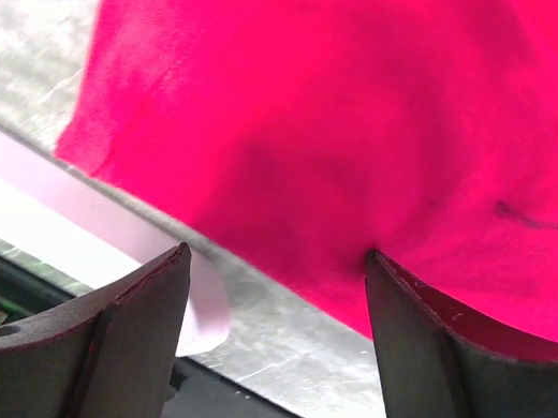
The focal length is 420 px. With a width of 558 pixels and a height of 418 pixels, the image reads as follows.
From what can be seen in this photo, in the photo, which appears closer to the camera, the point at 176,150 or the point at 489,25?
the point at 489,25

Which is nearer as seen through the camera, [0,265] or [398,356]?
[398,356]

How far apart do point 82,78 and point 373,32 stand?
8.7 cm

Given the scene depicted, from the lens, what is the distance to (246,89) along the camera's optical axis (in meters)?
0.12

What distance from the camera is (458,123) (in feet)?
0.36

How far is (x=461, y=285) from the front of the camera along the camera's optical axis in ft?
0.48

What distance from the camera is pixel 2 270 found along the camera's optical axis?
0.675ft

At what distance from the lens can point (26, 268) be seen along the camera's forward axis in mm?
202

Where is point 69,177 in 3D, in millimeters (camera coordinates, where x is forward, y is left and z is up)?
(151, 74, 11)

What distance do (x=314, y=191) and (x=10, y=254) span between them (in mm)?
153

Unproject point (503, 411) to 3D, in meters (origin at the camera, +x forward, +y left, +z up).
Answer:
(0.054, -0.030, -0.027)

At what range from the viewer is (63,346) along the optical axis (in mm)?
71

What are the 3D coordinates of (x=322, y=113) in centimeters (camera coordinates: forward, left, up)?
(11.7, -1.2, 2.7)

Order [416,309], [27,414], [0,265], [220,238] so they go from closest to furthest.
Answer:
[27,414] → [416,309] → [220,238] → [0,265]

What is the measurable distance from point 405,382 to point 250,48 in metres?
0.09

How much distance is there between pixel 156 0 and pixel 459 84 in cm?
8.0

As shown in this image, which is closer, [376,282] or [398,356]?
[398,356]

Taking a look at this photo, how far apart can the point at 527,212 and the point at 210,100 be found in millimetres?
100

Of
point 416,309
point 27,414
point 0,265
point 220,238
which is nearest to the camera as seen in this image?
point 27,414

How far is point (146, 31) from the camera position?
4.41 inches

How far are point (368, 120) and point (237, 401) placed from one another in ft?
0.64

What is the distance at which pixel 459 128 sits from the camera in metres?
0.11

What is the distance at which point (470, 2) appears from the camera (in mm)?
93
